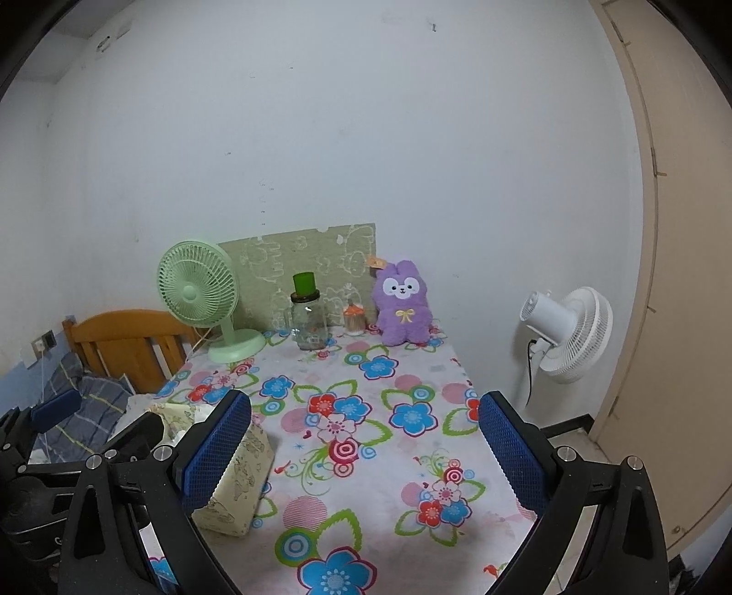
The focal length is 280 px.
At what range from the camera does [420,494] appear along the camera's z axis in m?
0.30

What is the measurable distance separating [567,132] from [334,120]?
74.2 cm

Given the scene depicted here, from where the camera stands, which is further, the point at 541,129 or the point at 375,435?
the point at 541,129

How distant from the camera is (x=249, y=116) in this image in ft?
1.95

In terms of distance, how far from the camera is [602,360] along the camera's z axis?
0.91 metres

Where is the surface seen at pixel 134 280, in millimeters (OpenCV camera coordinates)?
(-823, -120, 759)

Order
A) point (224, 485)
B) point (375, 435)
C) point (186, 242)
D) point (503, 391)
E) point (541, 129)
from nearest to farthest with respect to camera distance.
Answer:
point (224, 485) < point (375, 435) < point (186, 242) < point (541, 129) < point (503, 391)

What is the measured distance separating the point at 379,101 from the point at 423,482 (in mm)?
833

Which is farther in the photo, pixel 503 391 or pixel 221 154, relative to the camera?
pixel 503 391

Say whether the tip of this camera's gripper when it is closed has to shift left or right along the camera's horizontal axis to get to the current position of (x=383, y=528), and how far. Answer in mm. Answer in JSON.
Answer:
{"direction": "right", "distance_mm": 23}

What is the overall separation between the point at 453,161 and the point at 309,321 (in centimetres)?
56.9

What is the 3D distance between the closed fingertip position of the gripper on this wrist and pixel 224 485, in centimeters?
23.3

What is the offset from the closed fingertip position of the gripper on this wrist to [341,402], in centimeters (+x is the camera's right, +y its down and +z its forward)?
(-4.2, 12.7, 37.3)

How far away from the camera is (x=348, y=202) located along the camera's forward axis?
0.70 metres

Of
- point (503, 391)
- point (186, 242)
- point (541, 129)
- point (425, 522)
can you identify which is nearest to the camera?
point (425, 522)

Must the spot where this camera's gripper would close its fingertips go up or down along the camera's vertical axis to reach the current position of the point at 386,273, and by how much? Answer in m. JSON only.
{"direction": "up", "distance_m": 0.139}

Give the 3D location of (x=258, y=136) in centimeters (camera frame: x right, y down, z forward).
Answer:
(-28.7, -48.4, 62.2)

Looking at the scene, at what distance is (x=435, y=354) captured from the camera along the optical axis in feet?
2.05

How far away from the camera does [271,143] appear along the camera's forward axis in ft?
2.07

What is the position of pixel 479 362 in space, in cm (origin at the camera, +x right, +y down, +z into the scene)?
(38.8, 16.3, 88.3)

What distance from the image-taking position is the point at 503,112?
585mm

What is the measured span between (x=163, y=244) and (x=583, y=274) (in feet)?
4.69

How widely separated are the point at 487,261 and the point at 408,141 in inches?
16.02

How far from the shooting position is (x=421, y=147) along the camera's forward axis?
25.31 inches

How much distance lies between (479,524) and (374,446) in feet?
0.65

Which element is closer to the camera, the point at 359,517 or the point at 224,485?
the point at 224,485

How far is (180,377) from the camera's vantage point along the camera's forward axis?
0.60m
